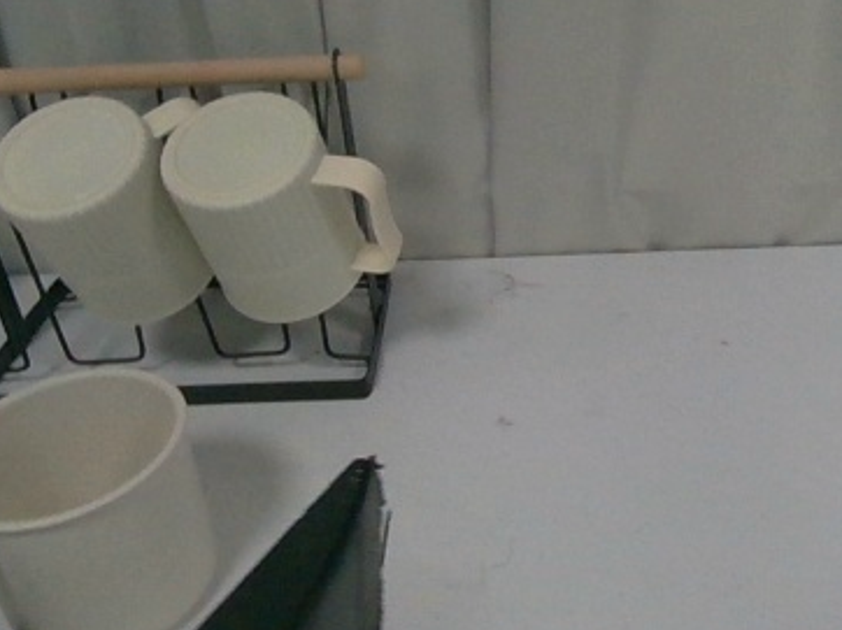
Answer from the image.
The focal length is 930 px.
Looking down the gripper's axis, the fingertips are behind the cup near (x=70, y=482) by 236 mm.
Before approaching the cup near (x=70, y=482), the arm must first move 220 mm left and 228 mm down.
